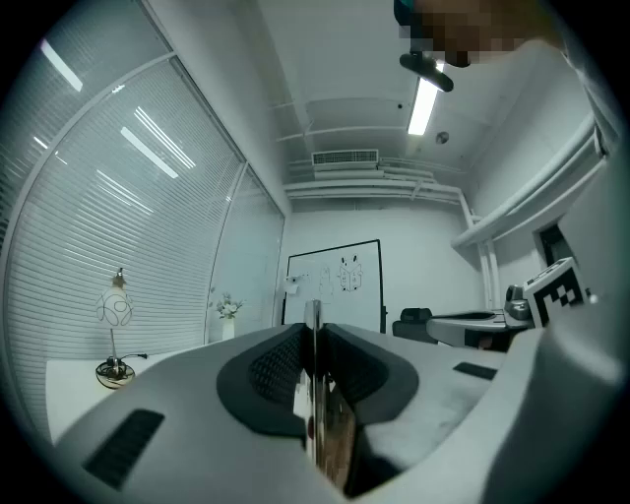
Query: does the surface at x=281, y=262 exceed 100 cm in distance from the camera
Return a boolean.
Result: True
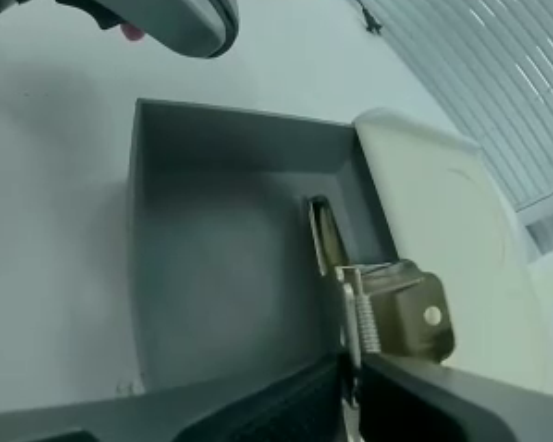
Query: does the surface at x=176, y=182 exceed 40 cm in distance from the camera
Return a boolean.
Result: False
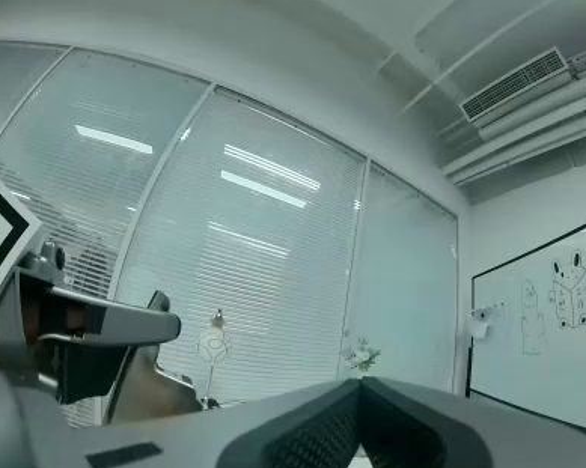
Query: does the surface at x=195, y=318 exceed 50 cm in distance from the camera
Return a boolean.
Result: True
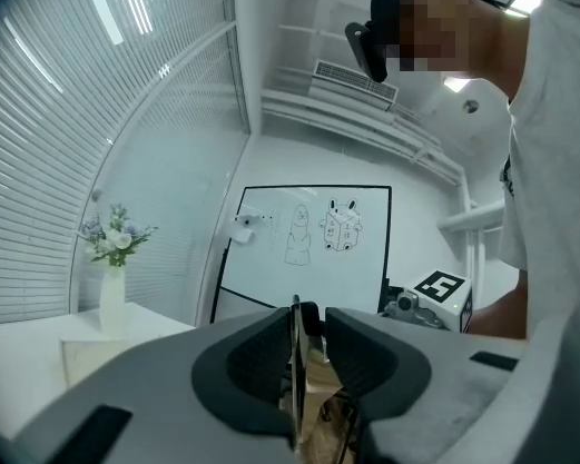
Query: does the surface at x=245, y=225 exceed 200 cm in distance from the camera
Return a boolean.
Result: False
